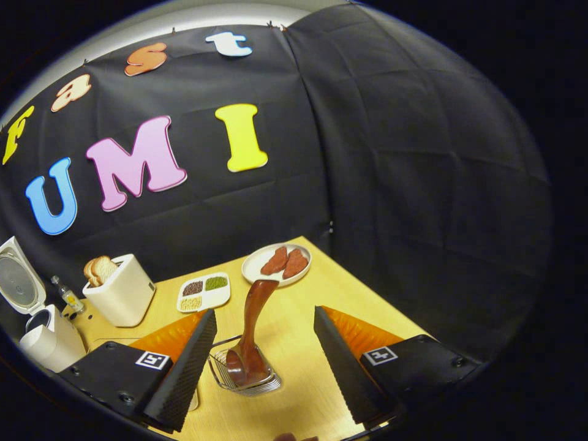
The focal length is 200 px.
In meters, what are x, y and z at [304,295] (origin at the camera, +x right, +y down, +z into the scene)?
(0.027, 0.184, 0.401)

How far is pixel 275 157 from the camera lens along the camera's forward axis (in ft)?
2.386

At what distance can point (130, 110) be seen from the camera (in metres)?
0.410

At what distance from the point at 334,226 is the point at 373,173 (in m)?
0.348

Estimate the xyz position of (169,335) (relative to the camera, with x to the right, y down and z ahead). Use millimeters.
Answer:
(-70, 78, 79)

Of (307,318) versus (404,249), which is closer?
(307,318)

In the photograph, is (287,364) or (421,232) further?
(421,232)

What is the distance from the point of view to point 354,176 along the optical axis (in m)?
0.766

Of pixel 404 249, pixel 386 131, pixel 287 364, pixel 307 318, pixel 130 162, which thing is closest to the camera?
pixel 287 364

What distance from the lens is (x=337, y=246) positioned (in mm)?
953

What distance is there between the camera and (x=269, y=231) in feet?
2.574

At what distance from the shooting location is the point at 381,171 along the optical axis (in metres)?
0.664

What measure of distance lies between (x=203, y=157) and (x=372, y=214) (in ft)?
2.242

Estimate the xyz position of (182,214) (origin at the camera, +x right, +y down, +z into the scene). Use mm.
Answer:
(-388, -25, 608)

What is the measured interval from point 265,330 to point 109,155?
0.785 metres

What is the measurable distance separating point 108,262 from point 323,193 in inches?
33.96

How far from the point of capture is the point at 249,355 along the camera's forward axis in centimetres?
18.6

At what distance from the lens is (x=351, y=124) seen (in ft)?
2.217

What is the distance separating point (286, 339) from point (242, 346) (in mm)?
122

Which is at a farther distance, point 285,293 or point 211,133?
point 211,133

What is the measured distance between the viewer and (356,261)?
2.895ft

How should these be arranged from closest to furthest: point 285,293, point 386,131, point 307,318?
point 307,318
point 285,293
point 386,131

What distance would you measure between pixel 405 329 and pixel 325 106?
89.6 cm
